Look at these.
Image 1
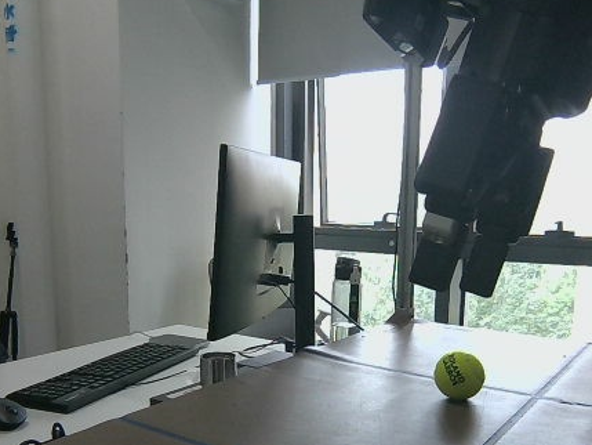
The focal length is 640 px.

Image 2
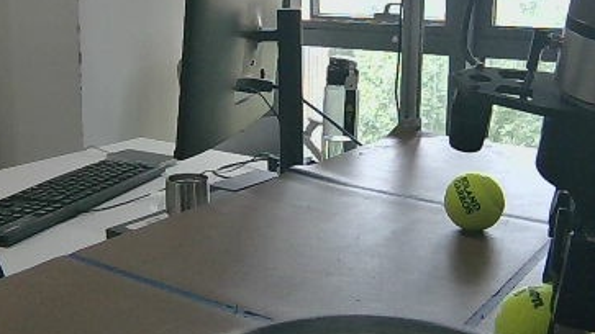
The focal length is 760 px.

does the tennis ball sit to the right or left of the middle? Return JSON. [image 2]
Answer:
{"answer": "right"}
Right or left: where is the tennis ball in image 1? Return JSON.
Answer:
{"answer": "right"}
